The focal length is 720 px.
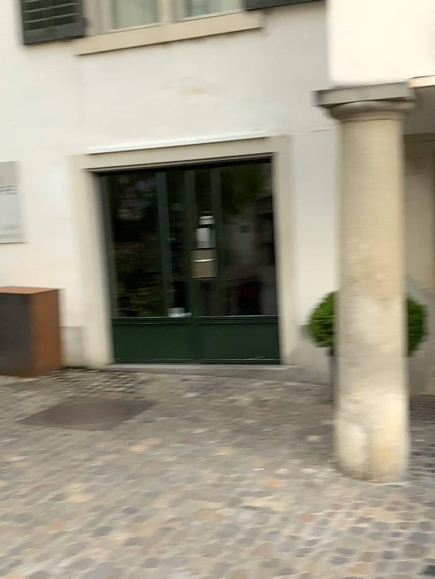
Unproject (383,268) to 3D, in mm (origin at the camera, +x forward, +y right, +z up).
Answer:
(4044, 940, 119)

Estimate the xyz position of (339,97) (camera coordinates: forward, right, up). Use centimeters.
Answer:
(393, 66, 105)

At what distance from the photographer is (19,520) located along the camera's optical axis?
11.9 ft

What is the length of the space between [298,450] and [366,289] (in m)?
1.23

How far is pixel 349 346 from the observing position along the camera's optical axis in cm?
410

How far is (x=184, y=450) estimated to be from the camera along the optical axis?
465 centimetres

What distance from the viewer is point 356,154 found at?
3.98 metres

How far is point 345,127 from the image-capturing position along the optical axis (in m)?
3.98

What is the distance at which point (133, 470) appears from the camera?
14.1 feet

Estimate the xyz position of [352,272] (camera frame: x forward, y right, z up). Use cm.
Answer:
(406, 77, 10)

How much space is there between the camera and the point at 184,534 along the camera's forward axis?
11.2 ft

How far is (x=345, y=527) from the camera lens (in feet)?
11.3

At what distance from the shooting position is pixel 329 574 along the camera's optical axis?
3.00m
